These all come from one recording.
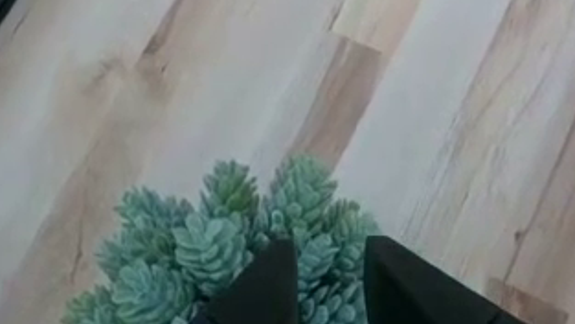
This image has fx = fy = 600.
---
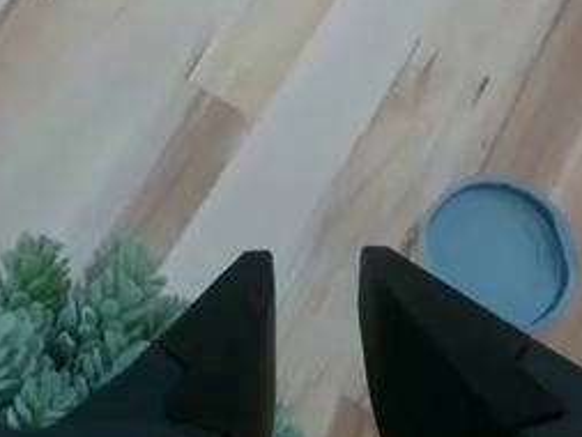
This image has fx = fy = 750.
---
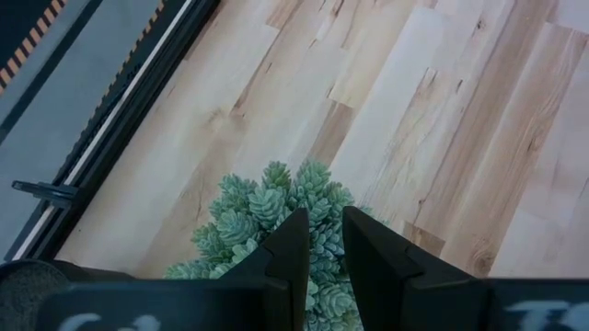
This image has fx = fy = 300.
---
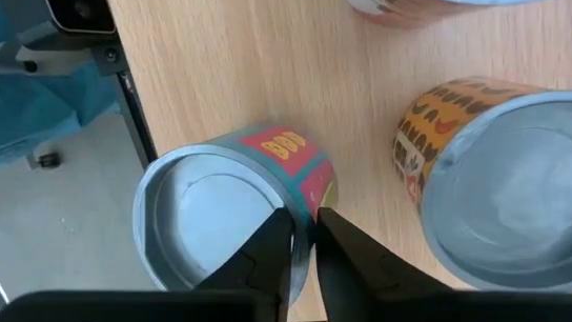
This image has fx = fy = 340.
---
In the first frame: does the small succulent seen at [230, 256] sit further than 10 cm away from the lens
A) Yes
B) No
A) Yes
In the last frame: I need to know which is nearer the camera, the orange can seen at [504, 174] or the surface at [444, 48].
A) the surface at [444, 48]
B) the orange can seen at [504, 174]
B) the orange can seen at [504, 174]
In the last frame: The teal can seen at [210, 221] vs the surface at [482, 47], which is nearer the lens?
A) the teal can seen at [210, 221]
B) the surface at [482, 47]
A) the teal can seen at [210, 221]
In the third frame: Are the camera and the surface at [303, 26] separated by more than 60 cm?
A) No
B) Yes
A) No
